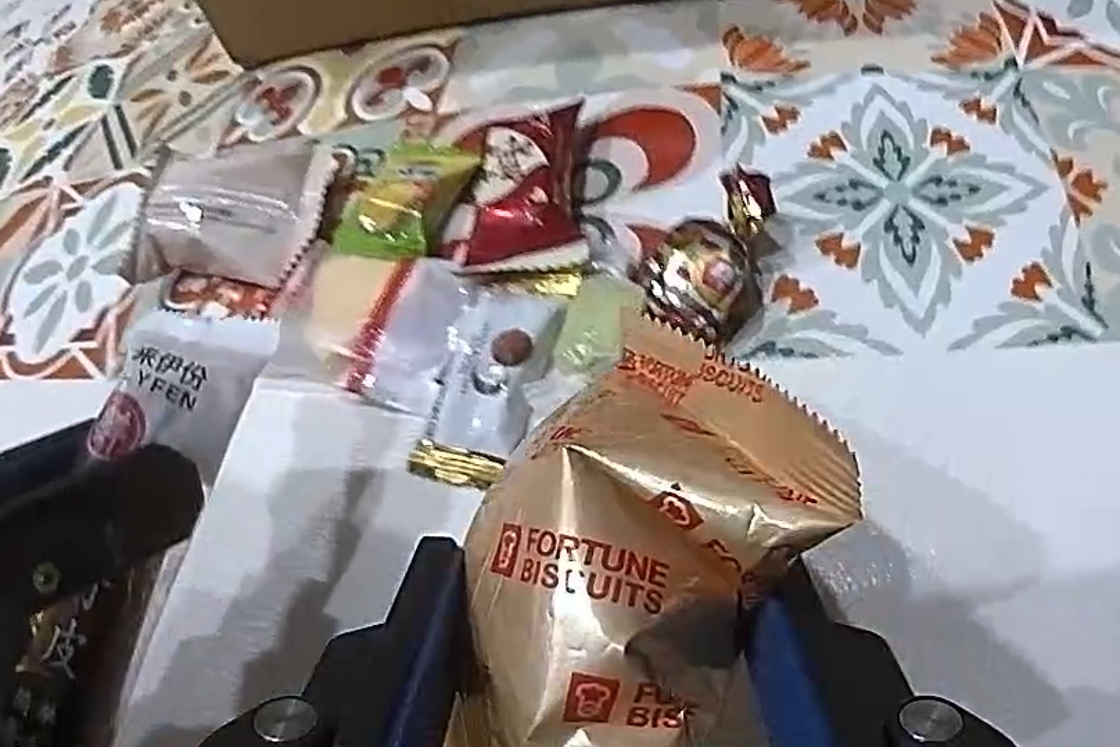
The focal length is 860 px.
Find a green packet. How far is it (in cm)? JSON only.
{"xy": [395, 216], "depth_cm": 22.3}
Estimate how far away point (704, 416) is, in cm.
10.8
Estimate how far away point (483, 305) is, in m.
0.198
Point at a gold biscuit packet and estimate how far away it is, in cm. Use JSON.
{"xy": [627, 541], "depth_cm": 10.0}
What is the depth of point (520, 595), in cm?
10.2
